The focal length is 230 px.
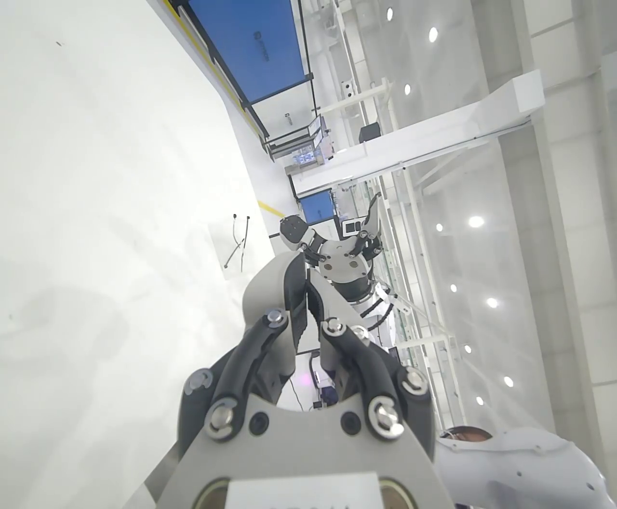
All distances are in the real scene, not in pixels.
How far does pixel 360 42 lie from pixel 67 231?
6.26 metres

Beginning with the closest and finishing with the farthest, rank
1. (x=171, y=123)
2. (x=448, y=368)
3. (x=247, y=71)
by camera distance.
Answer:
1. (x=171, y=123)
2. (x=247, y=71)
3. (x=448, y=368)

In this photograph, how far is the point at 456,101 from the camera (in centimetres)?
318.7

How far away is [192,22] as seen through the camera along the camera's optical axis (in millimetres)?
1886

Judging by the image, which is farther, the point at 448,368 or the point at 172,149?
the point at 448,368

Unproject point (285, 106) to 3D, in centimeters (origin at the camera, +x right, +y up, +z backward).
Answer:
(-30.4, 235.0, -309.3)

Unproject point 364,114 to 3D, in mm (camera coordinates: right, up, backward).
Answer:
(1226, 3325, -4594)

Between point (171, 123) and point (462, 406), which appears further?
point (462, 406)

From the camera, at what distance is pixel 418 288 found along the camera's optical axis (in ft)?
16.47

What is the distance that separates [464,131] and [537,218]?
148.9 cm

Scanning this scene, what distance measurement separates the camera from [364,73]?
444.1 centimetres

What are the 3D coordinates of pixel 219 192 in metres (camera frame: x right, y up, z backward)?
(-0.165, 0.146, -0.405)

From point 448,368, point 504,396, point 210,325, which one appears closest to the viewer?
point 210,325

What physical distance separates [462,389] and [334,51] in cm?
750.2

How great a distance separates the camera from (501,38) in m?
2.42

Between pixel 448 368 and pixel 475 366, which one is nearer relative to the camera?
pixel 475 366

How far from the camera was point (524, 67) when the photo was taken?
2.26 meters

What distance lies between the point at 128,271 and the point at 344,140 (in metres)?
5.52

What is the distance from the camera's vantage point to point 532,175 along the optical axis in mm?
2580

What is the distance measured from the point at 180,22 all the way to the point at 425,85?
378.9 centimetres

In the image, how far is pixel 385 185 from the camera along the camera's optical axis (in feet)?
16.37

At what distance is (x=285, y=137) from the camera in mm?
3576

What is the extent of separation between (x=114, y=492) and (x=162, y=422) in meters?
0.05
